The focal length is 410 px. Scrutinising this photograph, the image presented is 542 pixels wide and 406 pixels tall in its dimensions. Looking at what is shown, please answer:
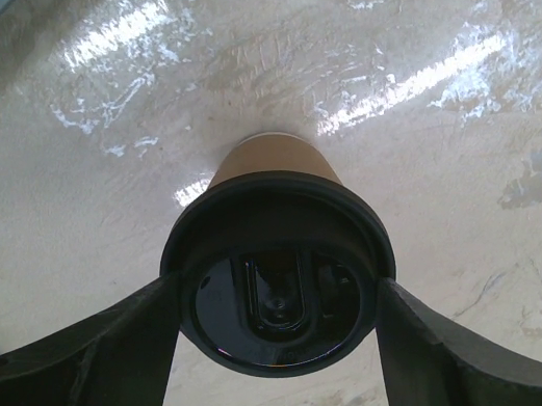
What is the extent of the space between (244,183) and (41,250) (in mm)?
179

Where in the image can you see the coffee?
(273, 165)

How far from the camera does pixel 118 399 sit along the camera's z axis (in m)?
0.088

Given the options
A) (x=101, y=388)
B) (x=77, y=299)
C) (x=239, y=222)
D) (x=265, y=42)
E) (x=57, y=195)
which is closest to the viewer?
(x=101, y=388)

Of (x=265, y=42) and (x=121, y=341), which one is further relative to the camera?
(x=265, y=42)

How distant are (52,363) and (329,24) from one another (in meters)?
0.187

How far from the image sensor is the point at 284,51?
20.6 cm

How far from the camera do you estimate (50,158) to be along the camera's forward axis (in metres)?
0.224

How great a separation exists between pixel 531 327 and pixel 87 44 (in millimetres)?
362

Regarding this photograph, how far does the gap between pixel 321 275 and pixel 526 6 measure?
183mm

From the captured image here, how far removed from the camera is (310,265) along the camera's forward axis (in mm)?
130

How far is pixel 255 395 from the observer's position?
0.321 m

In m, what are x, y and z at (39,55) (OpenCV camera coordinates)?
(-0.110, -0.070, 0.201)

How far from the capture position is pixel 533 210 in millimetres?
257

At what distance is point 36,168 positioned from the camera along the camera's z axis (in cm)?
22.7

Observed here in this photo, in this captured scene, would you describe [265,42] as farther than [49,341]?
Yes

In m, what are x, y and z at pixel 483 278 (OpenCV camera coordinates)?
(0.154, 0.055, 0.282)

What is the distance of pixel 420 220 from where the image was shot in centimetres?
25.6
